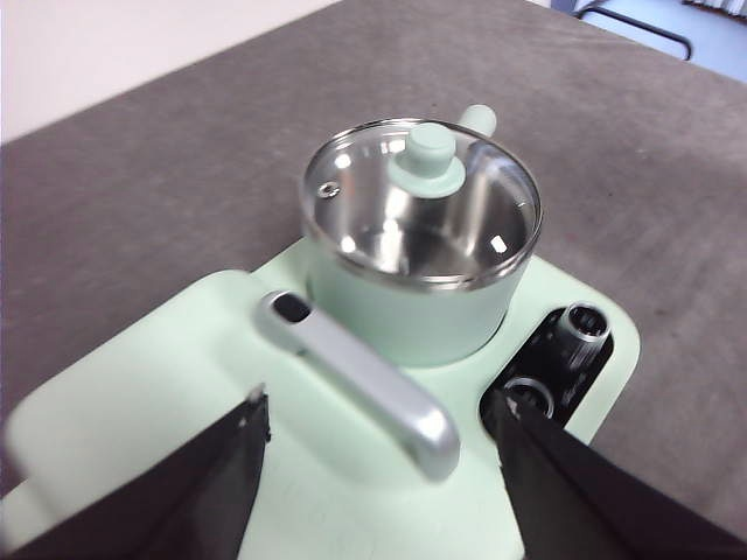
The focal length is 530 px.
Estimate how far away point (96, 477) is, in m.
0.27
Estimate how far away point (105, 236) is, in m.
0.50
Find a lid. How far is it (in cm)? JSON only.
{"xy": [452, 189], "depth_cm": 32.6}
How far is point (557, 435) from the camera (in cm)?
9.6
